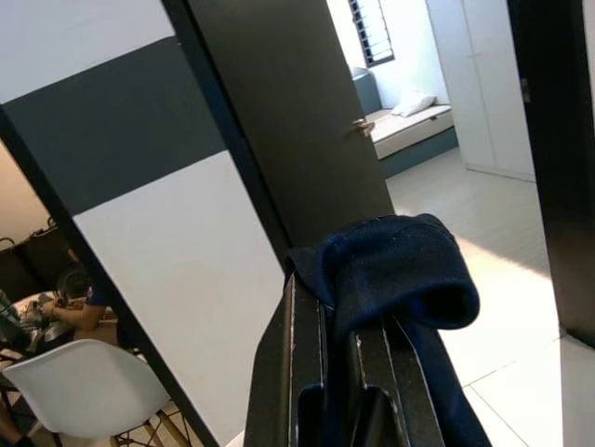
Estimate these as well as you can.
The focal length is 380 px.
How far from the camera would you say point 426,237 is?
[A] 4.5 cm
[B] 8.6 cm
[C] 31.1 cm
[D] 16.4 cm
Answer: B
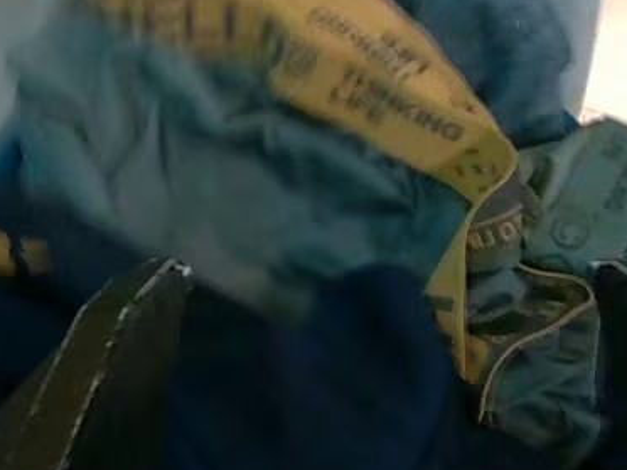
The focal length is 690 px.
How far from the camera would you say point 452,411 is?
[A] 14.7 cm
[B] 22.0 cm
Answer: B
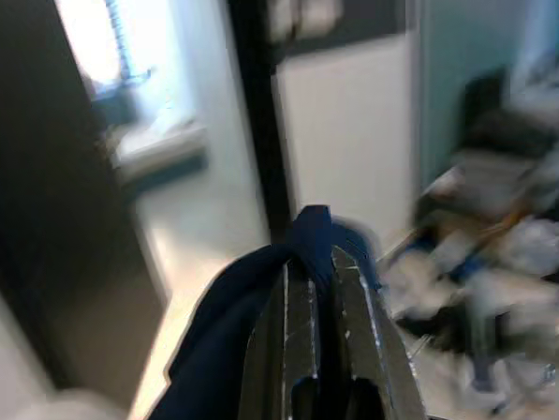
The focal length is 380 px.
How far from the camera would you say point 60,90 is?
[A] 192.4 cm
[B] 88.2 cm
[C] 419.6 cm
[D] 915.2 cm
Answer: B
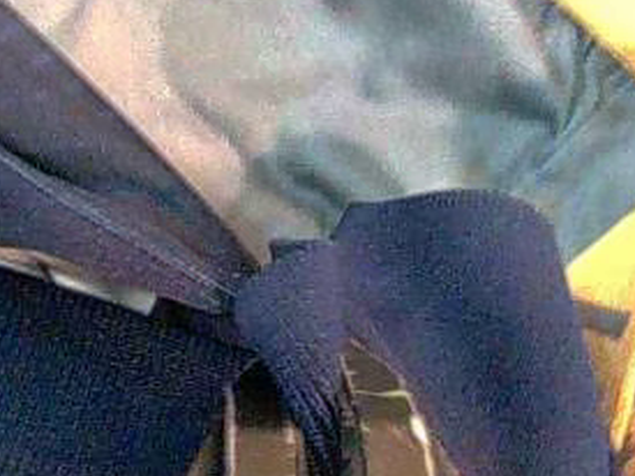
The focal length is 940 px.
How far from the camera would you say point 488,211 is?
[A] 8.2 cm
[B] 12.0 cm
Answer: B
